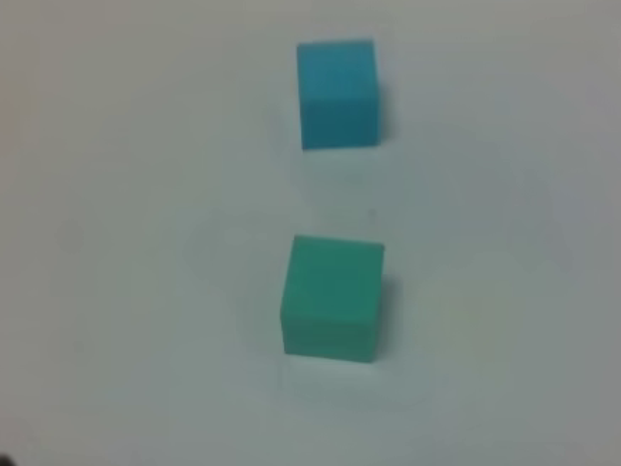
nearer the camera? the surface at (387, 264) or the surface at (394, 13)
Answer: the surface at (387, 264)
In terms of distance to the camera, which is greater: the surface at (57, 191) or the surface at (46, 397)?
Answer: the surface at (57, 191)
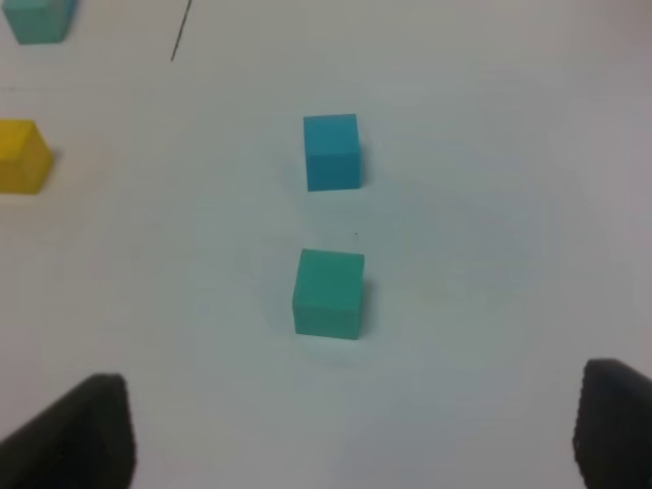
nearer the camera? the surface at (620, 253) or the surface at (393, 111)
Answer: the surface at (620, 253)
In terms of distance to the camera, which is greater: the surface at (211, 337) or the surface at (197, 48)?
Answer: the surface at (197, 48)
